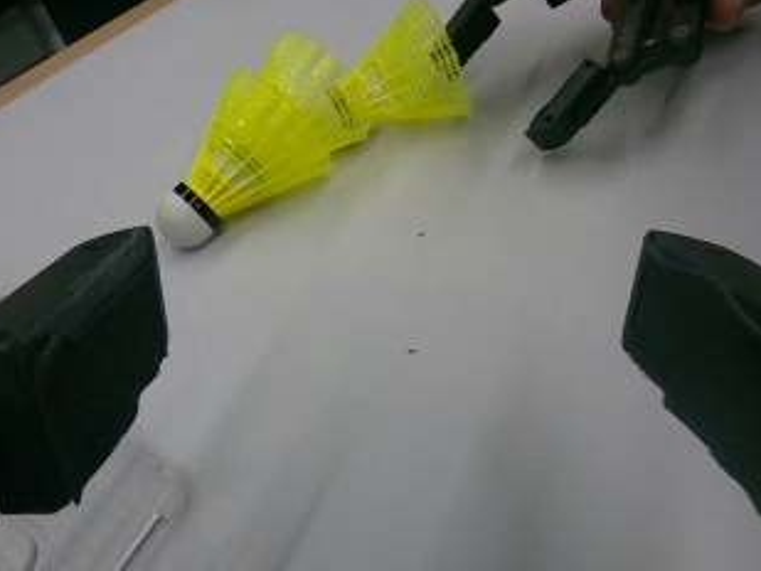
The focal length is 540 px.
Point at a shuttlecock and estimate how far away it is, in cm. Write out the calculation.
Position in the image: (407, 84)
Opposite edges: (362, 110), (451, 48)
Size in the image = sqrt((451 - 362)^2 + (110 - 48)^2) = 108 px
Physical size: about 5.2 cm
Distance from the camera = focal length * physical size / size in the image = 540 * 5.2 / 108 = 26.0 cm
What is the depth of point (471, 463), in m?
0.162
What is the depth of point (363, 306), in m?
0.212
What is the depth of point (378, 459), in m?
0.168
